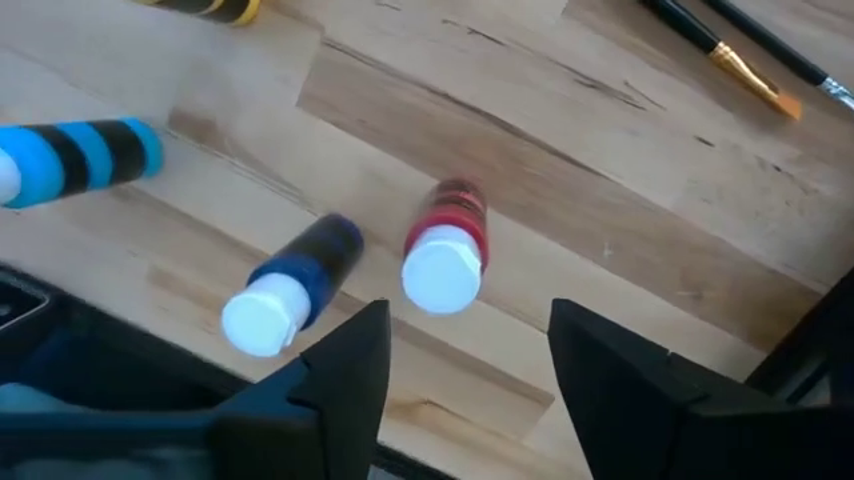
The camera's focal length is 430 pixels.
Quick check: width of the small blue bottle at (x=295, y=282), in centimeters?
A grasp on the small blue bottle at (x=295, y=282) requires a jaw opening of about 3.0 centimetres.
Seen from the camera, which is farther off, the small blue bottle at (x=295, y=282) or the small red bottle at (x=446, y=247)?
Given the small blue bottle at (x=295, y=282) and the small red bottle at (x=446, y=247), the farther one from the lens is the small blue bottle.
